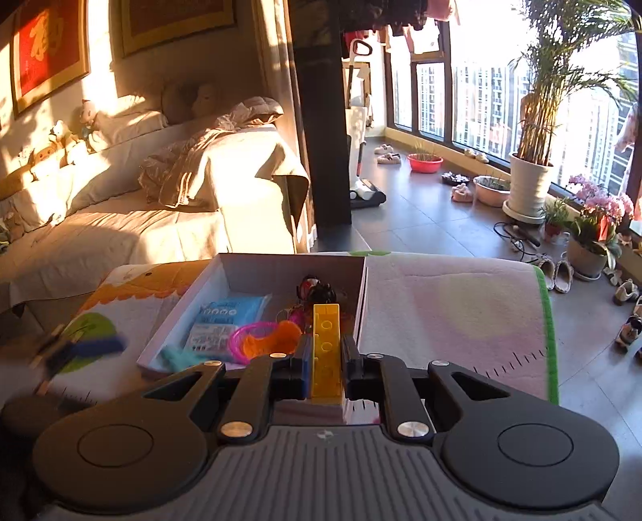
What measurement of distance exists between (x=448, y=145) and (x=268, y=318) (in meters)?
2.999

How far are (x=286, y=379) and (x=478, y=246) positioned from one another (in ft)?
5.363

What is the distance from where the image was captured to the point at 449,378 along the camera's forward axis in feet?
0.244

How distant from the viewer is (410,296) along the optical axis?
371 millimetres

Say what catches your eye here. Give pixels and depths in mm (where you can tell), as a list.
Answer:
- pink ring [254,330]
- yellow studded plastic brick [326,348]: 121 mm

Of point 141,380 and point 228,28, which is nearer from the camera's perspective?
point 141,380

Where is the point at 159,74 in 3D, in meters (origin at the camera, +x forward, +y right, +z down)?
(1.173, -0.906, -1.069)

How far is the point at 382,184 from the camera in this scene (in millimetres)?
2307

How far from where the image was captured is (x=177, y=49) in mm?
1140

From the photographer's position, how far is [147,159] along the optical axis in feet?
3.501

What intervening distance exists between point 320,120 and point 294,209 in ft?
1.997

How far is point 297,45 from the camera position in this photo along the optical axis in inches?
43.03

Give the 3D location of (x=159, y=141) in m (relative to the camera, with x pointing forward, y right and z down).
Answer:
(1.230, -0.837, -0.649)

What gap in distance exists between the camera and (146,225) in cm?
89.5

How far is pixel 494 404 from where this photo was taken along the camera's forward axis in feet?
0.191

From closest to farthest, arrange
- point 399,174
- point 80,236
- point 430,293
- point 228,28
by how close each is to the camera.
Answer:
1. point 430,293
2. point 80,236
3. point 228,28
4. point 399,174

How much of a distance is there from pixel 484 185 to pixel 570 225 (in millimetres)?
830

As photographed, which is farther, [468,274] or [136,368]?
[468,274]
